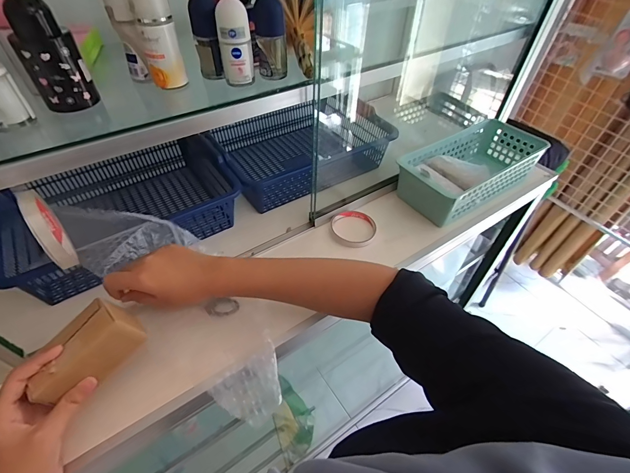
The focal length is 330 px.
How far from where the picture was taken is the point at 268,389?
0.401m

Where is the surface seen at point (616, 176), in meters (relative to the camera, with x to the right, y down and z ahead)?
(1.336, -0.267, 1.452)

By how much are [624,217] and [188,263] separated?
1919 millimetres

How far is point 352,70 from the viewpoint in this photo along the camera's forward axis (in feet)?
3.895

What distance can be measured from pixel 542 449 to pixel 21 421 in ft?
1.435

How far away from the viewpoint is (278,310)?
47.0 centimetres

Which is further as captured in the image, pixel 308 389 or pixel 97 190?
pixel 308 389

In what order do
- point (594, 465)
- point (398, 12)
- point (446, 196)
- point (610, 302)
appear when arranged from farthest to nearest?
point (610, 302) → point (398, 12) → point (446, 196) → point (594, 465)

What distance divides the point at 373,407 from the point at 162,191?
1.185 m

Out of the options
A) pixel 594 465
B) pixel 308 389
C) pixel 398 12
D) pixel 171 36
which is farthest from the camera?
pixel 308 389

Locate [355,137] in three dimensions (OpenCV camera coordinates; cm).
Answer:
(9.4, -22.8, 75.7)

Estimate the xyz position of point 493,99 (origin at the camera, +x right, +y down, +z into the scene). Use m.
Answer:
(0.825, -0.636, 1.521)

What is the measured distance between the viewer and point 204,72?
0.421 metres

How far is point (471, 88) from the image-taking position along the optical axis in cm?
164.7

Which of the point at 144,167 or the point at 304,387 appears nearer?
the point at 144,167

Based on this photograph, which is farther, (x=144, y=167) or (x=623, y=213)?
(x=623, y=213)

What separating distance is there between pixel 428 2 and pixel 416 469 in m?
2.213

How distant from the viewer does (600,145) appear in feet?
4.739

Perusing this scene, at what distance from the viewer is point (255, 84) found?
0.425 meters

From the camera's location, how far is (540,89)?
142.8 centimetres

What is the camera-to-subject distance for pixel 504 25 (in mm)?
1465

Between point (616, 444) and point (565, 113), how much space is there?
1.698m

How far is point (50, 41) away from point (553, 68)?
168.5cm
